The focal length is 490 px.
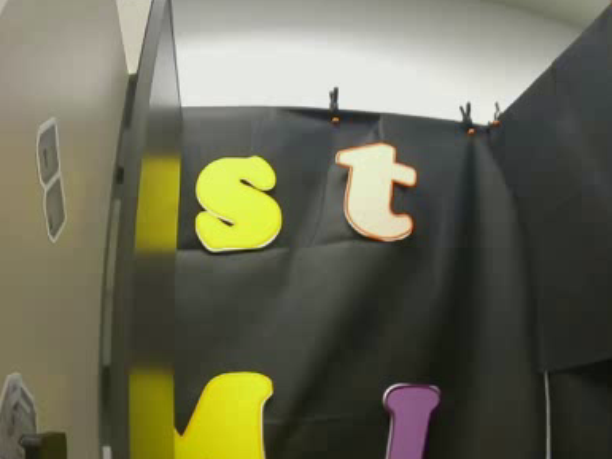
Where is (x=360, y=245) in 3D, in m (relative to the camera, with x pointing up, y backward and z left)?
(-0.033, -0.939, -0.105)

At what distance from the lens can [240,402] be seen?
0.771m

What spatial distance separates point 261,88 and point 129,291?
0.967 m

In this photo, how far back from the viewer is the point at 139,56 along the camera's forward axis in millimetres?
445

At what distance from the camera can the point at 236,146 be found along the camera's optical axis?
39.70 inches

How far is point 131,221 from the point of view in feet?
1.214

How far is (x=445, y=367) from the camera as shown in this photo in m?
0.877

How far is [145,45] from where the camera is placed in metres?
0.452

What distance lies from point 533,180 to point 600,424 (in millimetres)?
600

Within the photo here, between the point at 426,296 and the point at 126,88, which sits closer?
the point at 126,88

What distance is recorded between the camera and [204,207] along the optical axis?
3.061 feet

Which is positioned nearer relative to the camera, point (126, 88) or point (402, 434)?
point (126, 88)

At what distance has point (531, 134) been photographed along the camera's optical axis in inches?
39.37

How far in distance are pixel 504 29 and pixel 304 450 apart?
1.726 m

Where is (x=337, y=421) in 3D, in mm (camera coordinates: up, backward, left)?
(-382, -793, -63)

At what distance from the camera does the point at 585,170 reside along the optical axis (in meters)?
0.822

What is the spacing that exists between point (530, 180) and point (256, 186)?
2.005ft

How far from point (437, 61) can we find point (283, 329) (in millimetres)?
1047

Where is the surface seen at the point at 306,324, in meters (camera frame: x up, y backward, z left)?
(-0.194, -0.856, -0.001)

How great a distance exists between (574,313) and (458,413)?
32.8cm

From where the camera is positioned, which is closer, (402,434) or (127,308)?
(127,308)
